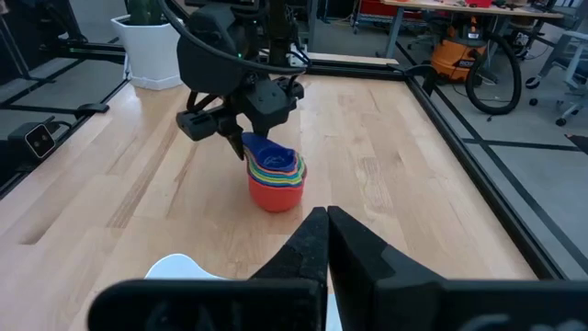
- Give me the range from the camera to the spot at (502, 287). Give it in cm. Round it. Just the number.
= 3
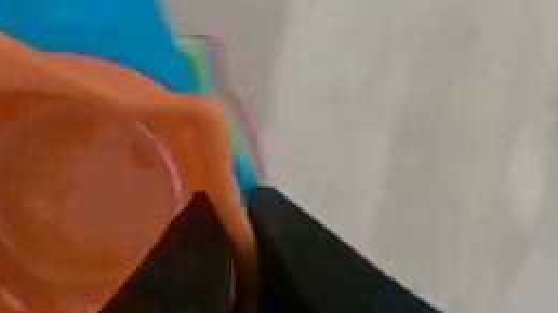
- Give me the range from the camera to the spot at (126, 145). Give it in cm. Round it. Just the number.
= 12
